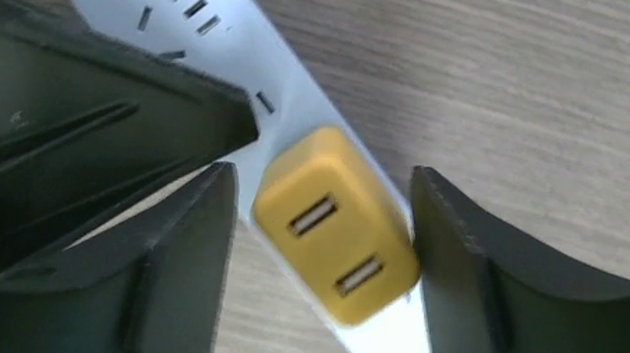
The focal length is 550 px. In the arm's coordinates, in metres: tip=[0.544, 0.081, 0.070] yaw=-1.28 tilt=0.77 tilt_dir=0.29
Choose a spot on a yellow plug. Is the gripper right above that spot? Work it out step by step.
Yellow plug: at (323, 208)
Spot straight below the gripper: (320, 176)
Error right in the picture ≈ 0.001 m
Error up in the picture ≈ -0.002 m
Picture right, in the arm's axes = (cos(yaw), sin(yaw)) = (cos(-1.28), sin(-1.28)) = (0.287, -0.958)
Picture up, in the arm's axes = (-sin(yaw), cos(yaw)) = (0.958, 0.287)
Move = error right × picture right + error up × picture up = 0.001 × (0.287, -0.958) + (-0.002) × (0.958, 0.287) = (-0.002, -0.002) m
Target = tip + move = (0.544, 0.081) + (-0.002, -0.002) = (0.542, 0.079) m
Length of the move = √((-0.002)² + (-0.002)²) = 0.003 m
Lined up (within 0.02 m)? 0.003 < 0.02, so yes
